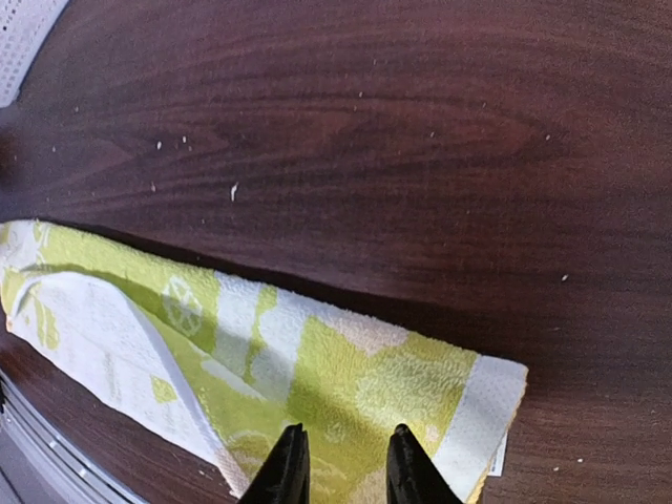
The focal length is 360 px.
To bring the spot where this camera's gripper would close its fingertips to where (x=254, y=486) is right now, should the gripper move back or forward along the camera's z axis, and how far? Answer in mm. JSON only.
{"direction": "back", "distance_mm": 30}

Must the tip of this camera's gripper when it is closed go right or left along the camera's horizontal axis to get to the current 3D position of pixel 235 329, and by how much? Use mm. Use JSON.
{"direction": "left", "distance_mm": 51}

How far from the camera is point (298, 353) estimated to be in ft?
0.473

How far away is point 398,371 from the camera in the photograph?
0.406 feet

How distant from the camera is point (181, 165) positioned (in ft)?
0.588

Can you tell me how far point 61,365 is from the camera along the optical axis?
23.7 cm

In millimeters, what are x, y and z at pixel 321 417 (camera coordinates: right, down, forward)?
(-9, 74, 146)

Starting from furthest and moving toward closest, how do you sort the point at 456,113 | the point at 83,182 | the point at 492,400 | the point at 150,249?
the point at 83,182
the point at 150,249
the point at 456,113
the point at 492,400

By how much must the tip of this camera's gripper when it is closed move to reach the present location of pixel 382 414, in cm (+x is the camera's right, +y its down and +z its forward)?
(1.5, 1.0, 3.8)

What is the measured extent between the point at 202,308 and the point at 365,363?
8.5cm

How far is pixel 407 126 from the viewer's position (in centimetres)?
13.8

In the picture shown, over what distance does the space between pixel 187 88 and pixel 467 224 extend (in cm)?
16.7

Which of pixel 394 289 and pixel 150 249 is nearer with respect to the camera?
pixel 394 289

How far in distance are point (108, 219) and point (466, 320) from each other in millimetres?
224

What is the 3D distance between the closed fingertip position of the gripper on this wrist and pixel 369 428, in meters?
0.048

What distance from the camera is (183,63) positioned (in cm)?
18.0

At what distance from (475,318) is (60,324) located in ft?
1.009

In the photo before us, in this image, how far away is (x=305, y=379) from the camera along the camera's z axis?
14.6 cm

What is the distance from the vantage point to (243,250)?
0.166 m

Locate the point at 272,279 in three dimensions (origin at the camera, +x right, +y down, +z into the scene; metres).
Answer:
(-0.032, 0.014, 0.161)

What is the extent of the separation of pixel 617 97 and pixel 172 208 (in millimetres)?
225

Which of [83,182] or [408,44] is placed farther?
[83,182]

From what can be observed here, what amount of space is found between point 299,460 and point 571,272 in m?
0.116

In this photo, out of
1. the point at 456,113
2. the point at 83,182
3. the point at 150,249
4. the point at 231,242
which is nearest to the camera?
the point at 456,113

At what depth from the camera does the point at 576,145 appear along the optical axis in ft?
0.378

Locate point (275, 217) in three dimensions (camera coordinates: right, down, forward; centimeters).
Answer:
(-3.0, -1.5, 15.9)

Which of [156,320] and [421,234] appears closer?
[421,234]
